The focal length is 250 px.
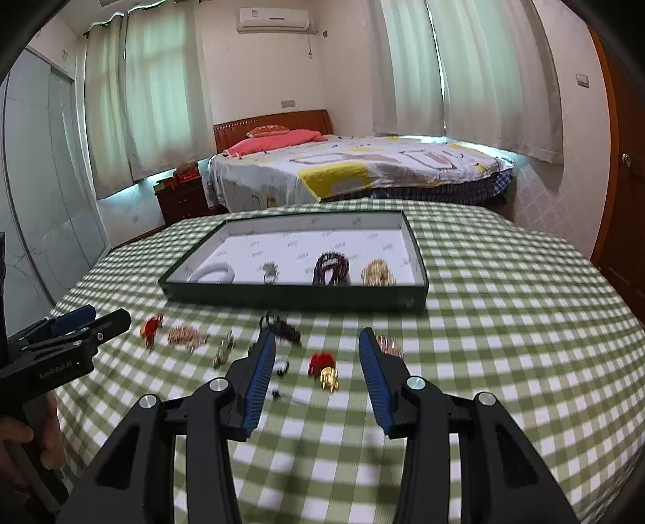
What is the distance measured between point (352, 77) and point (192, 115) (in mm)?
1670

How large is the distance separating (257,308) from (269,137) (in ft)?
7.271

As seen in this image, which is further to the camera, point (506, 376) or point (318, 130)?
point (318, 130)

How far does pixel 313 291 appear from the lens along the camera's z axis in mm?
241

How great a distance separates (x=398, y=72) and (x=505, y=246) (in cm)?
193.0

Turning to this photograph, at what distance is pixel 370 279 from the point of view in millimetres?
277

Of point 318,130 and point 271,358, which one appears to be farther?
point 318,130

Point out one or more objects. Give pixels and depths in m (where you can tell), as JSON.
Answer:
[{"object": "white bangle", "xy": [213, 273]}, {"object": "red-and-gold earring", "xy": [325, 368], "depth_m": 0.191}, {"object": "dark green tray", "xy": [281, 296], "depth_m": 0.254}, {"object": "gold chain", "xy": [377, 273]}]

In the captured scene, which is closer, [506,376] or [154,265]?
[506,376]

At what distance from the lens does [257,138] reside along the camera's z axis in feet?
6.535

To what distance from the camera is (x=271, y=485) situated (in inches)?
4.55

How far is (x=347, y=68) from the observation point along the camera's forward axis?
1906mm

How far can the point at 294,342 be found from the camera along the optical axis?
0.224 metres

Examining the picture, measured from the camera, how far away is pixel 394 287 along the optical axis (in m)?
0.221

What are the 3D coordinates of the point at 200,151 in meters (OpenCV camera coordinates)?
(-1.142, -1.240, 2.034)

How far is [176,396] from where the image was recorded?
0.178 m

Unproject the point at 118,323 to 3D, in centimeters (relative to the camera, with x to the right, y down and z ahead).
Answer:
(-15.4, 3.7, 14.6)

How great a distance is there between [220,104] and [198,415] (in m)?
2.829
